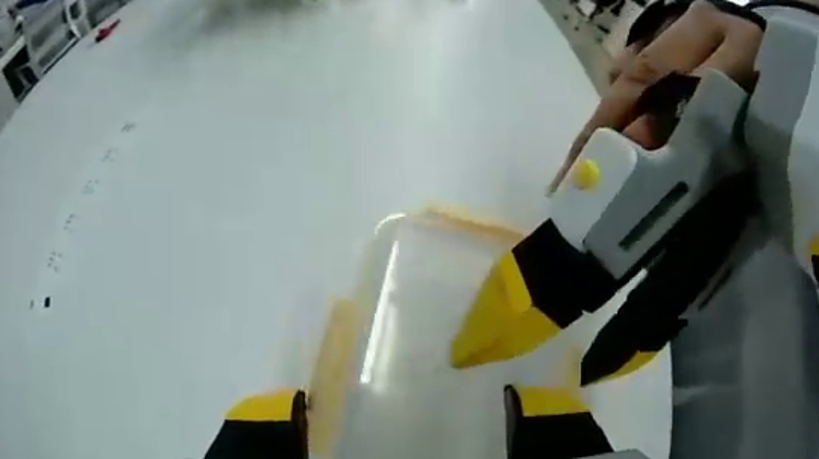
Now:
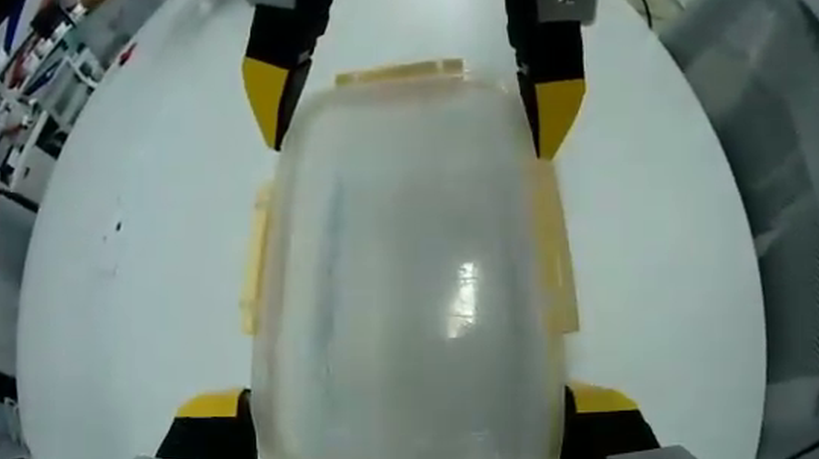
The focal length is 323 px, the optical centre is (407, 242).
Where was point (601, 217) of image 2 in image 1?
hidden
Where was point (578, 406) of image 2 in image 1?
on the gripper
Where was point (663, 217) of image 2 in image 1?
hidden
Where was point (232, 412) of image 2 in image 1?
on the gripper
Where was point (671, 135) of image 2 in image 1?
hidden
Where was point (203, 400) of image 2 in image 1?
on the gripper
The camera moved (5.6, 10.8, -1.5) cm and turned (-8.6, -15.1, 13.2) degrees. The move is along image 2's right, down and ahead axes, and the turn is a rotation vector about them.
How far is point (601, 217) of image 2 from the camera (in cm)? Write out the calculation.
Match in image 1: hidden, so can't triangulate
Depth by eye ≈ 17.1 cm
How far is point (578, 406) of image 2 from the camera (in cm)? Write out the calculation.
Match in image 1: it moves with the camera, so can't triangulate
Depth by eye ≈ 7.9 cm
